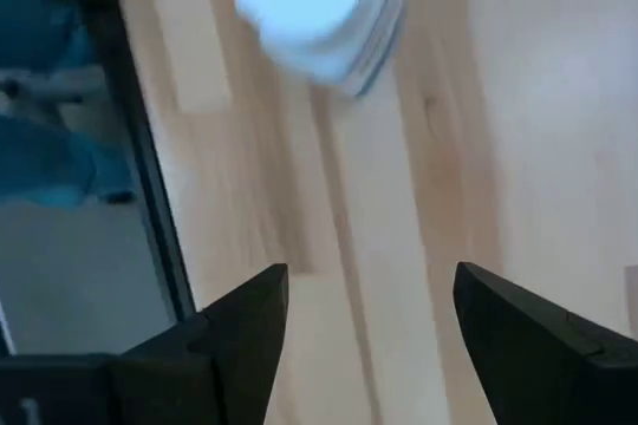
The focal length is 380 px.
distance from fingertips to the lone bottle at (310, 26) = 76mm
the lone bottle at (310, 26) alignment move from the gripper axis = 19mm left; 68mm up
